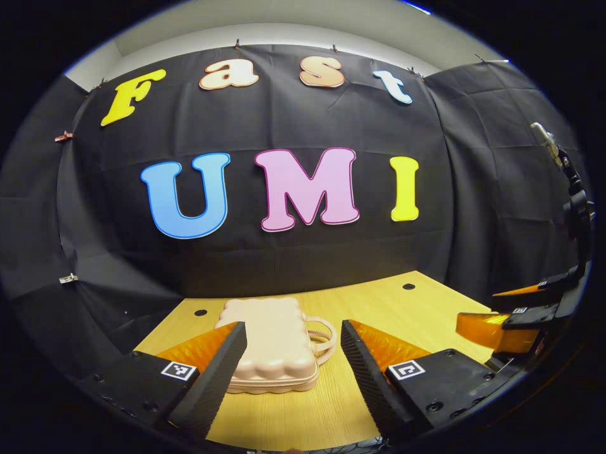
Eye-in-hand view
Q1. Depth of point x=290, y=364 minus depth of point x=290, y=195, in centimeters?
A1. around -37.6 centimetres

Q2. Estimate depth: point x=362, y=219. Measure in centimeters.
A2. around 73.1 centimetres

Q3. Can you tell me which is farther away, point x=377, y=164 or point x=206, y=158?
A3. point x=377, y=164

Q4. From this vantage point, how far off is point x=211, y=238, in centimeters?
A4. around 64.4 centimetres

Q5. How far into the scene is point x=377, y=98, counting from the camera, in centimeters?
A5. around 65.0 centimetres

